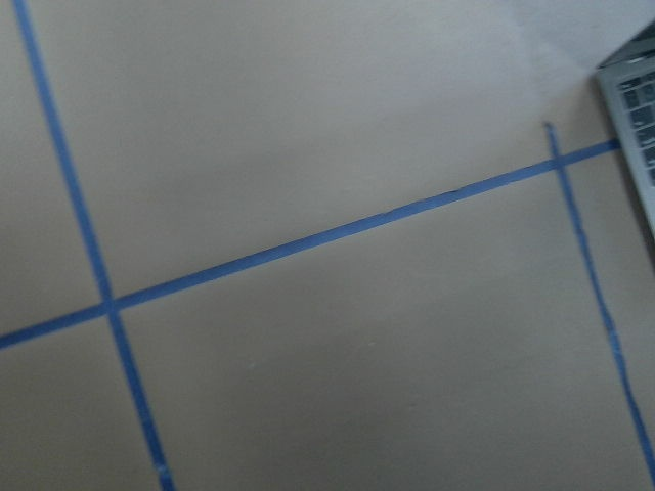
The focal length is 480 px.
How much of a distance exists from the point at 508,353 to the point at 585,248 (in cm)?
12.1

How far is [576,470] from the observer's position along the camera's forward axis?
16.62 inches

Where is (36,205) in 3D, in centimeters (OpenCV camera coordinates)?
(-23.2, -3.4, 37.7)

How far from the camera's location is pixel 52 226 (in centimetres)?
37.8

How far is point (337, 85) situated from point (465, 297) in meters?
0.215

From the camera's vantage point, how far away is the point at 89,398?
1.233 feet

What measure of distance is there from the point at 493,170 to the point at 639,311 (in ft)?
0.617

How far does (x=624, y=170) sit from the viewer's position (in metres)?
0.441

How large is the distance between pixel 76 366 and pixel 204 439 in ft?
0.382

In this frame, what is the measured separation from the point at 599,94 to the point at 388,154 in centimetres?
21.0

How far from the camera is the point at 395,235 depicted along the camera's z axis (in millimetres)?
412

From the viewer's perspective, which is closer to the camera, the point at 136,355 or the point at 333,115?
the point at 136,355

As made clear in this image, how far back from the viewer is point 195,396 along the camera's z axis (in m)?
0.386

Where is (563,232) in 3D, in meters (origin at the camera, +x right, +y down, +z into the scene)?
(0.213, -0.014, 0.431)

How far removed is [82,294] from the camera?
0.379 metres

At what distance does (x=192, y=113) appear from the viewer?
1.297ft

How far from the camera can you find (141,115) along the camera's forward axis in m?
0.390

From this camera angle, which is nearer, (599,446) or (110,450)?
(110,450)

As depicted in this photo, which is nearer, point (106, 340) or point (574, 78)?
point (106, 340)

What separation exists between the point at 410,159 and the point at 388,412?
8.64 inches

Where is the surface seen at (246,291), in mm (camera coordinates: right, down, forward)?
(-68, 35, 395)
